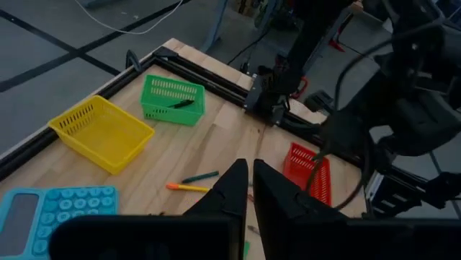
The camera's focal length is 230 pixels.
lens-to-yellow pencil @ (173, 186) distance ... 18.5 in
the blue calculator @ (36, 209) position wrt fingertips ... left by 12.1 in, down by 6.8 in, forward by 7.6 in
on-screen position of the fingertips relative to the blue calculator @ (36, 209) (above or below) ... above
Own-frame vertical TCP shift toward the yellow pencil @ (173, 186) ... down
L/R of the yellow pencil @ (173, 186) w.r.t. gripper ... left
